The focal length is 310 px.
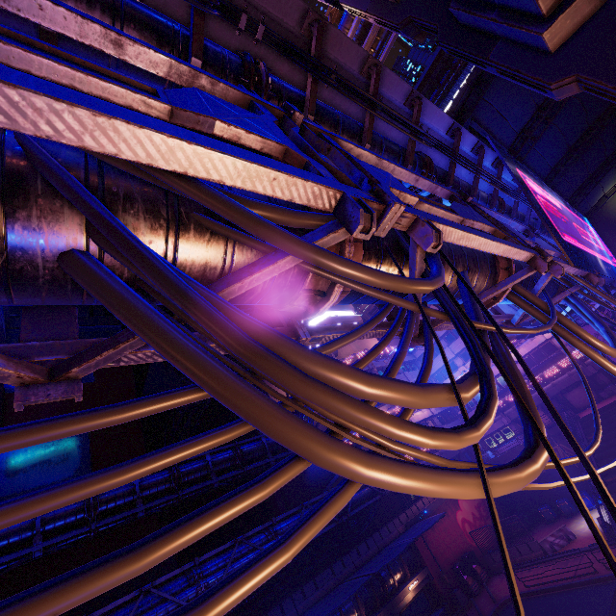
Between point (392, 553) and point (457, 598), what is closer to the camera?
point (392, 553)

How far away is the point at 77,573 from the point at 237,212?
6.19 ft

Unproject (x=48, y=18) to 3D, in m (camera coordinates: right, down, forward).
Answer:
(-2.16, -2.41, 2.56)

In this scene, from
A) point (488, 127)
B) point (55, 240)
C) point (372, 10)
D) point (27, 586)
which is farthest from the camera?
point (27, 586)

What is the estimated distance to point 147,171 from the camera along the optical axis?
75.2 inches

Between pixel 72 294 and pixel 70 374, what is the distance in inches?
24.4

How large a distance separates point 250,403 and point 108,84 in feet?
7.87

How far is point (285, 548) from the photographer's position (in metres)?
1.81

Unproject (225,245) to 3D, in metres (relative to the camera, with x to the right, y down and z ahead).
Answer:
(-0.71, -0.54, 2.66)

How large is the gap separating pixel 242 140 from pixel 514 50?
386 centimetres

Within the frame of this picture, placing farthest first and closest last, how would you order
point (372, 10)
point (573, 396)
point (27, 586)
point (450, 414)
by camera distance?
1. point (450, 414)
2. point (573, 396)
3. point (27, 586)
4. point (372, 10)

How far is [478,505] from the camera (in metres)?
30.5

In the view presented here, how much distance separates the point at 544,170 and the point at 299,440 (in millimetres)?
16422

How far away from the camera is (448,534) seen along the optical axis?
2659 centimetres

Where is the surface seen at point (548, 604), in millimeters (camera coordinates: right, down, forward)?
(13925, 17218, 17859)

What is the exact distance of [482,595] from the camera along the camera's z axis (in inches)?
893

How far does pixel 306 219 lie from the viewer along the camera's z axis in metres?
2.70

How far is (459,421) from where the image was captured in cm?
3906

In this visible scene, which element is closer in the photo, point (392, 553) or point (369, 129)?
point (369, 129)

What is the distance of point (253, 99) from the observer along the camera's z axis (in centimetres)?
369

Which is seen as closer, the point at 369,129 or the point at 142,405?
the point at 142,405

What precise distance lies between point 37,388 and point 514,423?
44058mm

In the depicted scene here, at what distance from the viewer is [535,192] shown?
9375 mm
